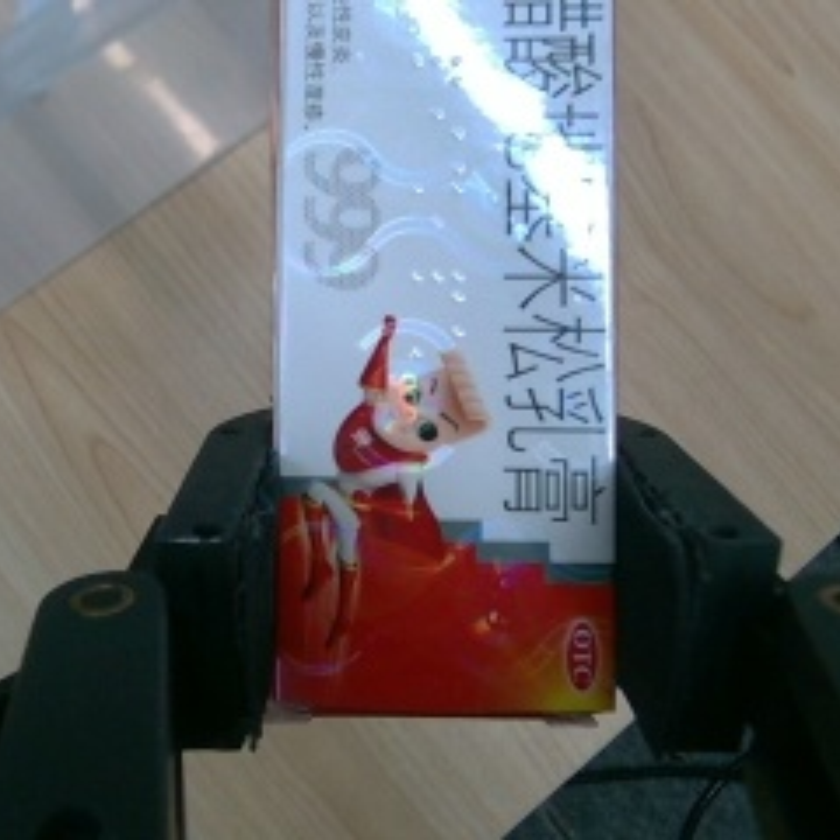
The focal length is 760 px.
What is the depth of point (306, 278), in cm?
9.2
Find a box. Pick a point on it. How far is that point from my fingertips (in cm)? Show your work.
Where the fingertips would meet: at (422, 463), depth ≈ 11.2 cm
Box: at (442, 103), depth ≈ 9.2 cm
Ahead = object depth − fingertip depth = 9.2 − 11.2 = -2.0 cm
Right of the fingertips ≈ 0.1 cm
Down from the fingertips ≈ -4.5 cm
Distance = √(ahead² + right² + down²) = √((-2.0)² + 0.1² + (-4.5)²) = 4.9 cm
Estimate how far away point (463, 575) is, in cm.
8.8
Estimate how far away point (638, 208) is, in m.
0.27
